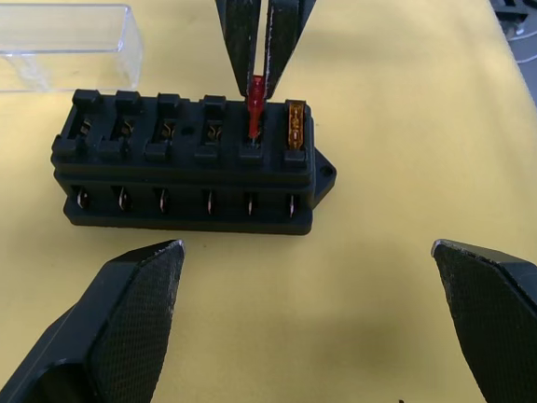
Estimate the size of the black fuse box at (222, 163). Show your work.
True span ~ 10.4 cm
Opposite edges: (51, 156), (334, 168)
Span in the image = sqrt((334 - 51)**2 + (168 - 156)**2) = 283 px
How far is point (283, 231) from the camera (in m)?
0.138
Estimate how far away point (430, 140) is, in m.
0.170
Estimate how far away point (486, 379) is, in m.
0.077
